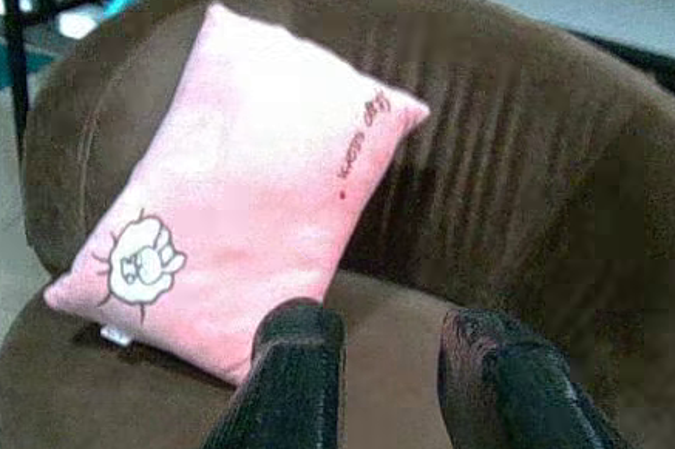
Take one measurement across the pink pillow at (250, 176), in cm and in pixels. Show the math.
True size: about 36.4 cm
Edge pixels: (156, 344), (323, 49)
Size in pixels = sqrt((323 - 156)^2 + (344 - 49)^2) = 339 px
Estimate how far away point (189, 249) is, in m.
0.598
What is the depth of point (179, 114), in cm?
64.6
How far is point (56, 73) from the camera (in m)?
0.679
